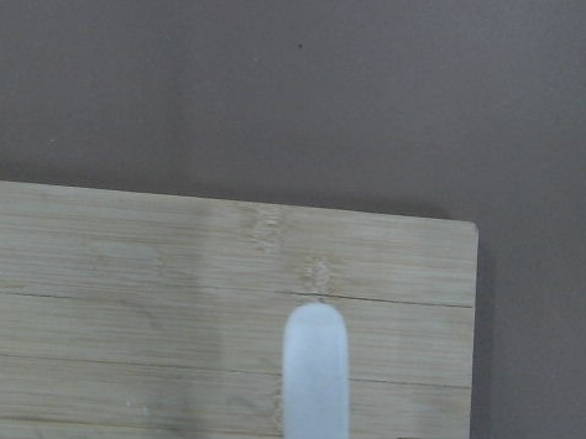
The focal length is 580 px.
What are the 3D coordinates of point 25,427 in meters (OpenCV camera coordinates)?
(-0.097, 0.076, 0.207)

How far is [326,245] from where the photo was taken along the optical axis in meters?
0.224

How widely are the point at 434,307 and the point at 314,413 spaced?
10.1 cm

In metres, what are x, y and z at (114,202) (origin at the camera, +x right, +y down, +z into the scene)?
(-0.068, -0.007, 0.217)

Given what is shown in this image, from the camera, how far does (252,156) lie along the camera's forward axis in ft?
0.787

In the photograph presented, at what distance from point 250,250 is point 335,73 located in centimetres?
8.6

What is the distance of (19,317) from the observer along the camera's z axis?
0.210 m

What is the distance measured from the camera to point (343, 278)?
224 mm

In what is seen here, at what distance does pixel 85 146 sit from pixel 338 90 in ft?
0.354

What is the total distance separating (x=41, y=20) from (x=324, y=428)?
19.9cm

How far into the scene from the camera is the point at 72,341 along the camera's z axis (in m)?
0.211

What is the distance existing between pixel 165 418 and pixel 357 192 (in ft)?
0.385

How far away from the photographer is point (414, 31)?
0.252 metres

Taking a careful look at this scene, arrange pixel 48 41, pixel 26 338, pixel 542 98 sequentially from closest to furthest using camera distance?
pixel 26 338, pixel 48 41, pixel 542 98

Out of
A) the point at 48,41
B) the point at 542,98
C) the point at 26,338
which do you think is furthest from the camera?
the point at 542,98

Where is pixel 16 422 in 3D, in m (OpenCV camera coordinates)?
(-0.101, 0.074, 0.207)

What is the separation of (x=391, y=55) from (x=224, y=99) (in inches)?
2.95

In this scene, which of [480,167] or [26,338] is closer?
[26,338]

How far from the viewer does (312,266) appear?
22.3 cm

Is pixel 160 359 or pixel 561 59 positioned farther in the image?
pixel 561 59

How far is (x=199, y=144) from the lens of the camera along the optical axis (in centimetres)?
23.8

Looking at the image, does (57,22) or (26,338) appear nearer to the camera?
(26,338)

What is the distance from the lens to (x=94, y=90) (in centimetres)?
23.5
